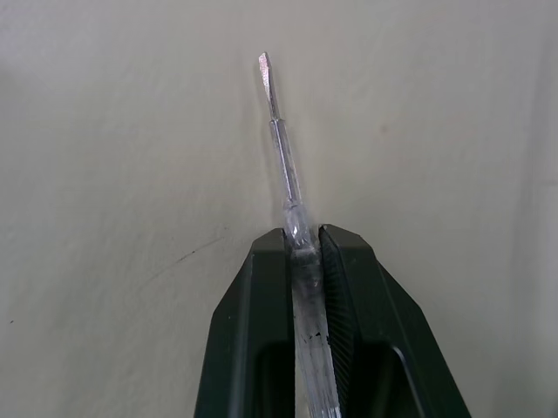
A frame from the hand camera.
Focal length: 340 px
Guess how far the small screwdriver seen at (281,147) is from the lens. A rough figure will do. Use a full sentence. The small screwdriver seen at (281,147) has a depth from the camera of 4 in.
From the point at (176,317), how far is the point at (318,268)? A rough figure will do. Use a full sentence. The real-world distance between the point at (176,317) and the point at (318,268) is approximately 2 in.
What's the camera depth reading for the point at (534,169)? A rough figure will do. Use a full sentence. Seen from the camera, the point at (534,169) lies at a depth of 5 in.
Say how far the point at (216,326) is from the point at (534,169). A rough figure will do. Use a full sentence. The segment joining the point at (216,326) and the point at (534,169) has a length of 5 in.
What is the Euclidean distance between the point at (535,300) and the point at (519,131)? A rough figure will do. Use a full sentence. The actual distance between the point at (535,300) and the point at (519,131) is close to 2 in.
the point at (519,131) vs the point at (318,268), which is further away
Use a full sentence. In terms of distance to the camera, between the point at (519,131) and the point at (318,268) the larger belongs to the point at (519,131).
